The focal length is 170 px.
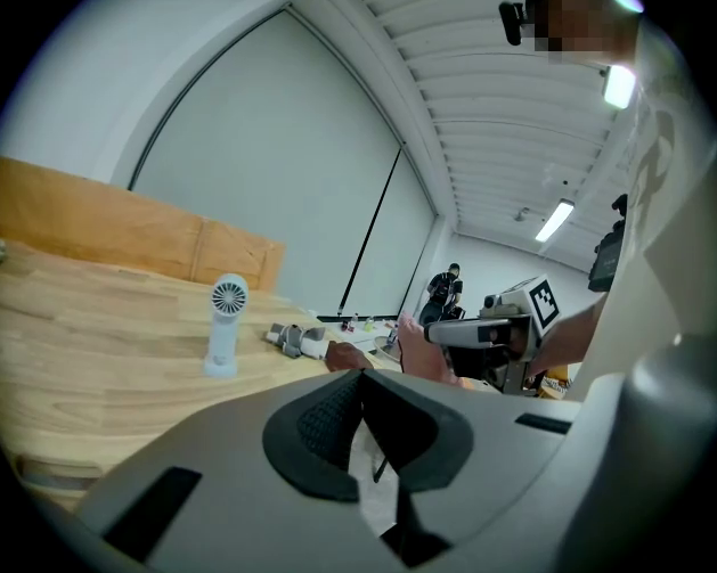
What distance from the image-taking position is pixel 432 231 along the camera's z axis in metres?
3.161

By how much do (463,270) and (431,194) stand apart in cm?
191.2

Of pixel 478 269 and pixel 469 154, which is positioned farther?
pixel 478 269

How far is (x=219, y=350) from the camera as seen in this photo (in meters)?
0.234

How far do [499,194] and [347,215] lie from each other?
2505 mm

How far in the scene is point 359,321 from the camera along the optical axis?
2.197m

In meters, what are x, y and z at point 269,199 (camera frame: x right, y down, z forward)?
(-0.554, -0.542, 0.938)

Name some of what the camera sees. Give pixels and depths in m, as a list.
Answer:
- fan [225,325]: 0.235 m

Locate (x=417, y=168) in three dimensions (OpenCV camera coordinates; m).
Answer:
(0.821, -1.645, 2.040)

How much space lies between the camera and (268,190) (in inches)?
35.84

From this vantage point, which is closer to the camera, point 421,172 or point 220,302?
point 220,302

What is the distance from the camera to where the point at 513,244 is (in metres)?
2.940

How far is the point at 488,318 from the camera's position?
208 millimetres

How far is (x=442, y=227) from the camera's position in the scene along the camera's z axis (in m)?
3.079

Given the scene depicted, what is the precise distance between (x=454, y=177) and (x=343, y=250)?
7.428ft

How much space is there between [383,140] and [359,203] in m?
0.757

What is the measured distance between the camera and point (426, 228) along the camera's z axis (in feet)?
9.852

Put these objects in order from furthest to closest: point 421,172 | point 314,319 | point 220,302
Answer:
point 421,172
point 314,319
point 220,302
